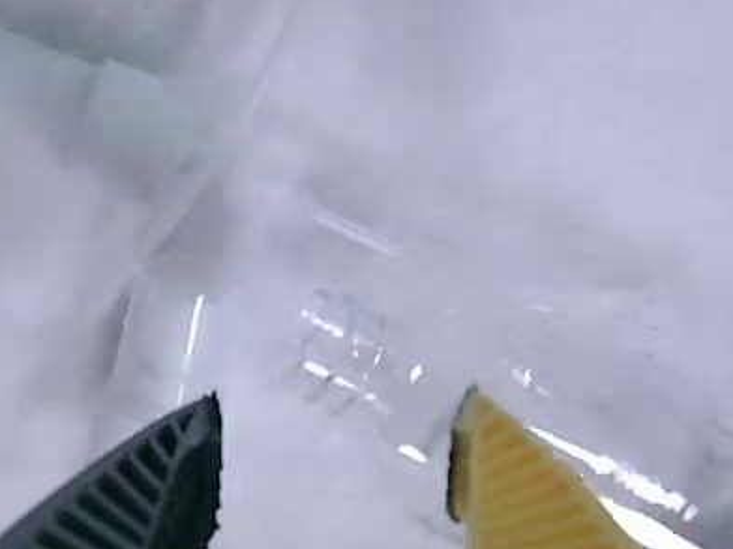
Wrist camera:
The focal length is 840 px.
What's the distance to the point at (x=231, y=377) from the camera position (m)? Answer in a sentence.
The depth of the point at (x=231, y=377) is 0.175 m.
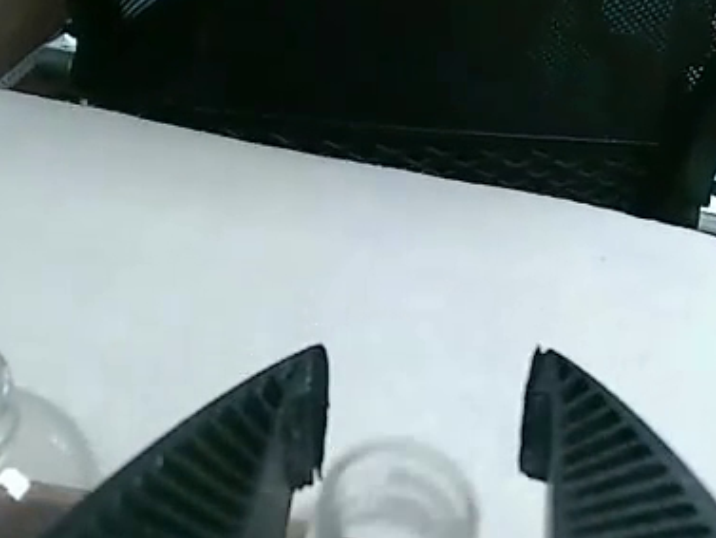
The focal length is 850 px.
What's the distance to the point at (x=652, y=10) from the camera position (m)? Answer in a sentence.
The depth of the point at (x=652, y=10) is 0.465 m.
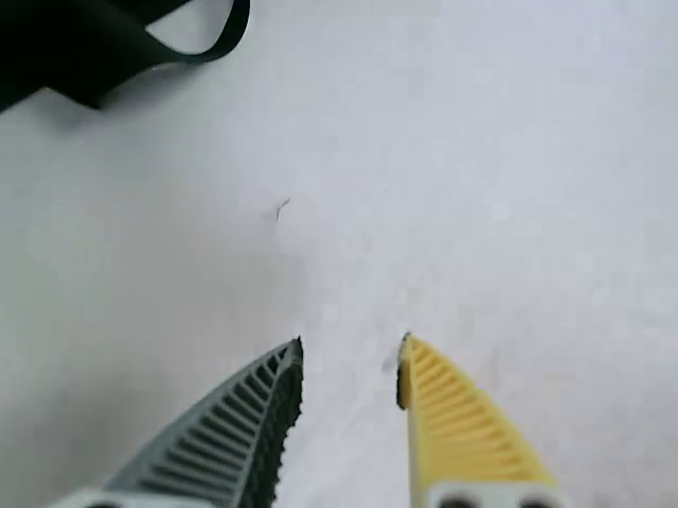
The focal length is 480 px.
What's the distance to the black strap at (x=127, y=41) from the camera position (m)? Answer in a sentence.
The depth of the black strap at (x=127, y=41) is 0.224 m.
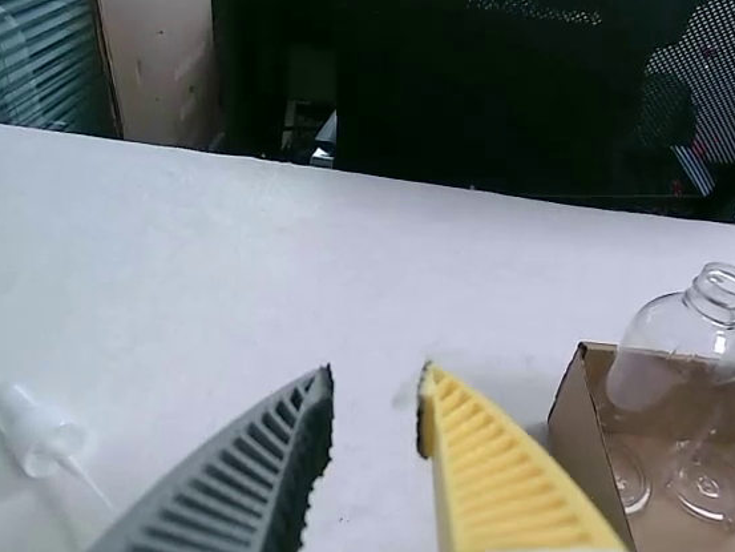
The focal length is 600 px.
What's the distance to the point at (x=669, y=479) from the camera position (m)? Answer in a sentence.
The depth of the point at (x=669, y=479) is 0.260 m.
